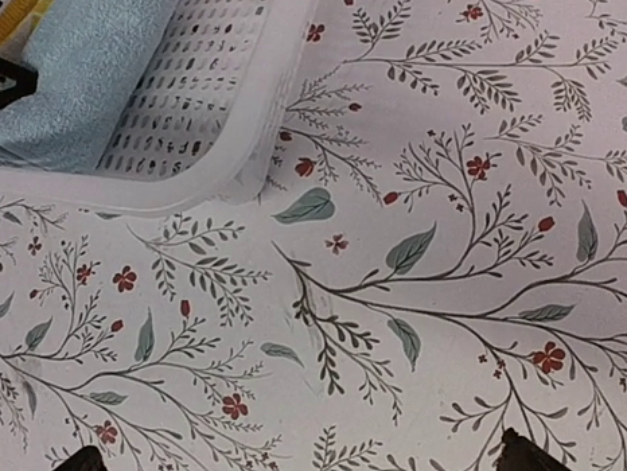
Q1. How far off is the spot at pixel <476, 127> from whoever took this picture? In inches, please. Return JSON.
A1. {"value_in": 9.5}

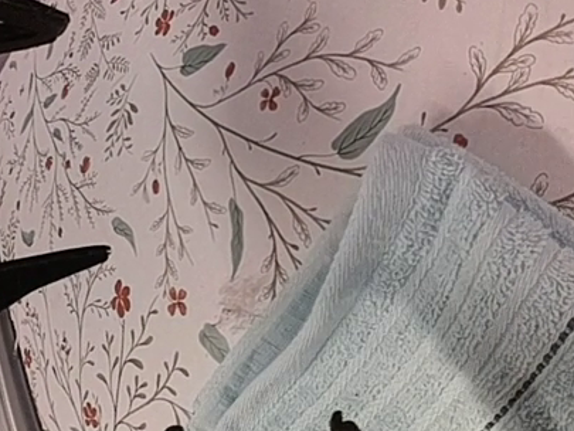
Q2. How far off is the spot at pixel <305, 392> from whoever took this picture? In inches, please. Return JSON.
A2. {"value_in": 6.3}

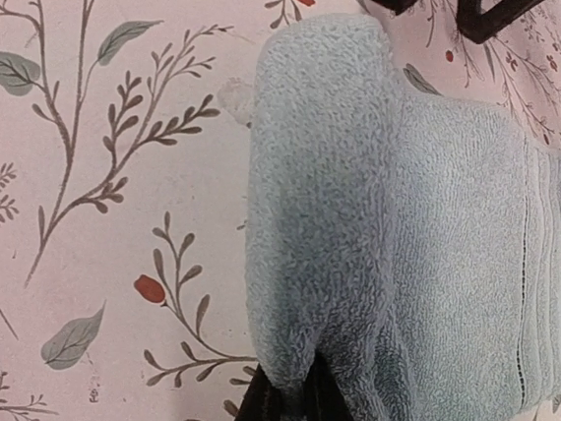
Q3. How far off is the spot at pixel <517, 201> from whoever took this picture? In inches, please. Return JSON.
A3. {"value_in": 5.8}

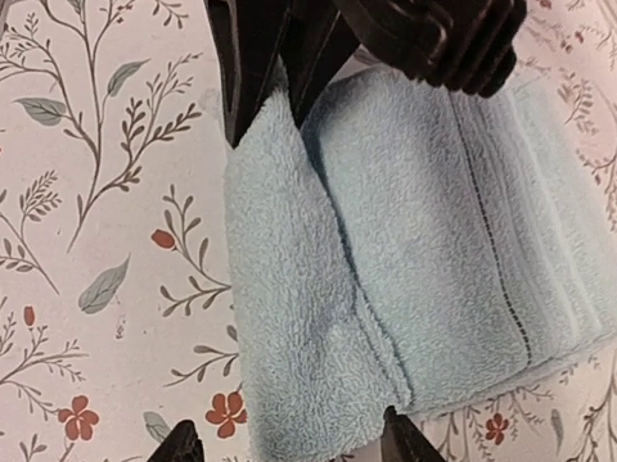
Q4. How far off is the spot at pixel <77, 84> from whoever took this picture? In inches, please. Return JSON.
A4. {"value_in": 7.6}

